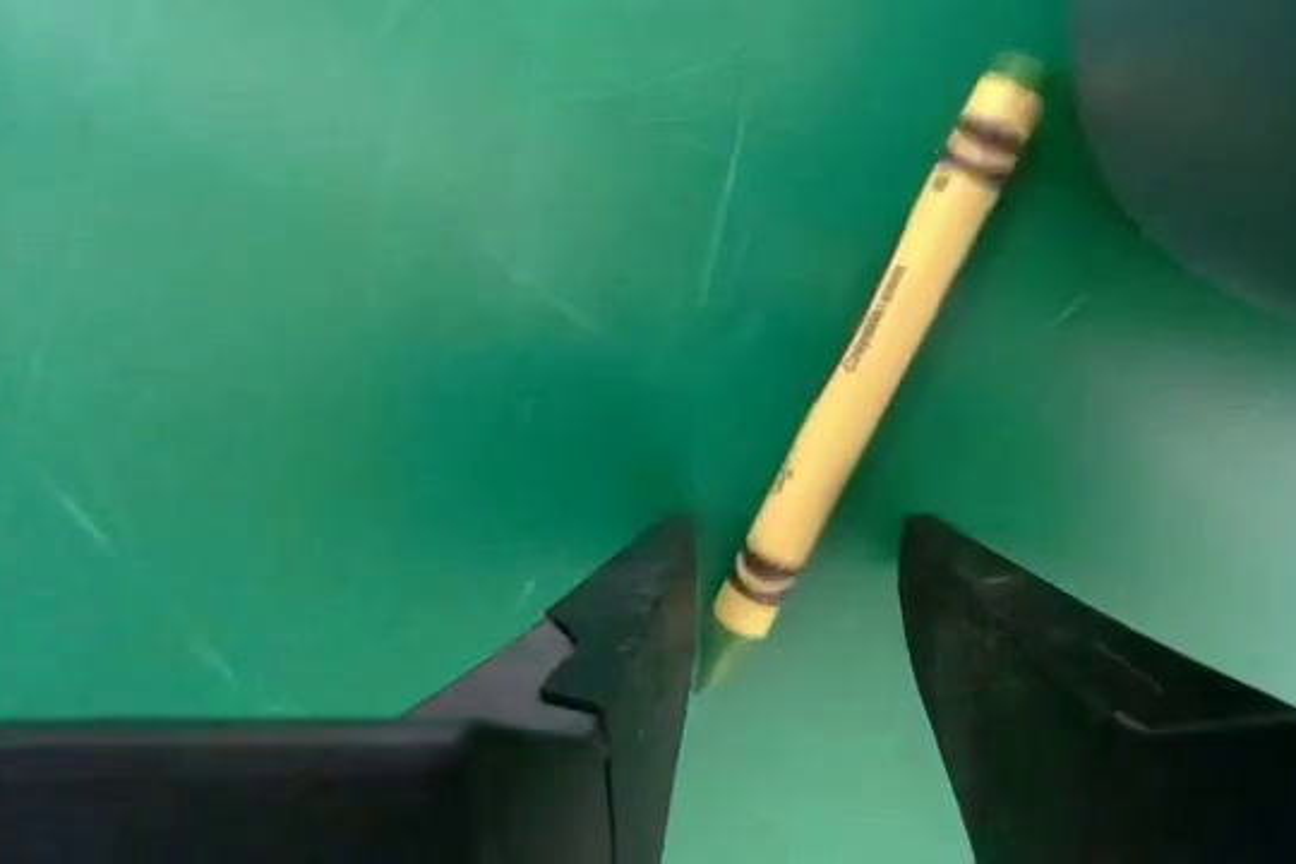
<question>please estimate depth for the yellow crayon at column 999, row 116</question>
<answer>about 8.9 centimetres</answer>
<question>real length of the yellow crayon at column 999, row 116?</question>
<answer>about 9.5 centimetres</answer>
